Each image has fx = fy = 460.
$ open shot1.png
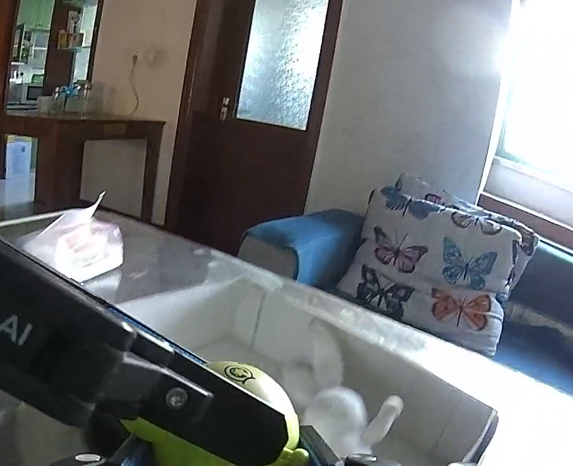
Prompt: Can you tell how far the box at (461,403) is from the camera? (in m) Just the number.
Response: 0.324

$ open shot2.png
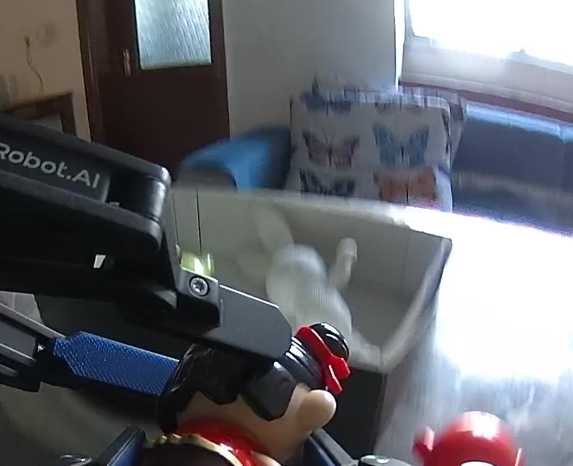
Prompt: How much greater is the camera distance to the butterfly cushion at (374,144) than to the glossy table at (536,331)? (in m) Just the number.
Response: 1.243

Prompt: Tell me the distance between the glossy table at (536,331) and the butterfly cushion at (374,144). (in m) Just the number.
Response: 1.306

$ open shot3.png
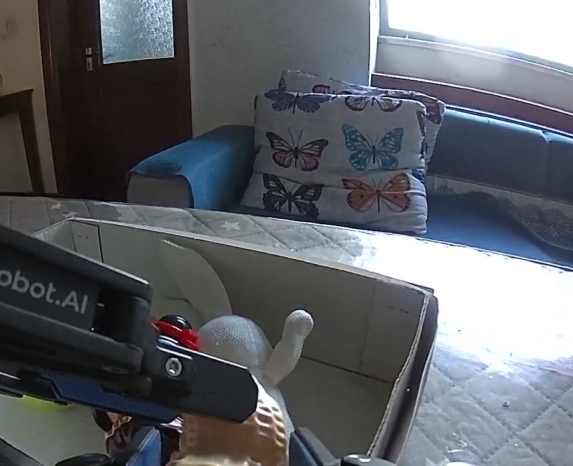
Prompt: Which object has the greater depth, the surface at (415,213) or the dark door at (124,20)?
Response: dark door at (124,20)

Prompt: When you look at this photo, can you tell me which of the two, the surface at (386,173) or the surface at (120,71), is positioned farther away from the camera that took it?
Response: surface at (120,71)

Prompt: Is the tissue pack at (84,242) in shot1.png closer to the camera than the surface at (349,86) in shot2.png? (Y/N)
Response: Y.

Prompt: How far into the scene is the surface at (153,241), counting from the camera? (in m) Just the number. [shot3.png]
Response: 0.308

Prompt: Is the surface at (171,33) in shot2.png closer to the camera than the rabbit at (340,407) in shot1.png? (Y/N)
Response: N.

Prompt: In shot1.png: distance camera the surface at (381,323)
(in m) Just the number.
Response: 0.600

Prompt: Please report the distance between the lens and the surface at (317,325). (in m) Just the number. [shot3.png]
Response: 0.277

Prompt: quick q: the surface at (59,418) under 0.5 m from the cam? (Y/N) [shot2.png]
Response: Y.

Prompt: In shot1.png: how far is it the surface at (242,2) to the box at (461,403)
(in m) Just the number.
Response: 2.624

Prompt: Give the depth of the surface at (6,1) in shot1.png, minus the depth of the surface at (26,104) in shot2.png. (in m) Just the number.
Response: 1.368

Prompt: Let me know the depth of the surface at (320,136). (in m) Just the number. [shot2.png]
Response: 1.660

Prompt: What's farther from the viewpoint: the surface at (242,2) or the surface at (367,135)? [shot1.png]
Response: surface at (242,2)

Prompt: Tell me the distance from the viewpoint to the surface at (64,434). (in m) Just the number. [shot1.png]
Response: 0.281

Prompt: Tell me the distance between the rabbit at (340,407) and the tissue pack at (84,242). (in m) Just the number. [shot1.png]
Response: 0.376

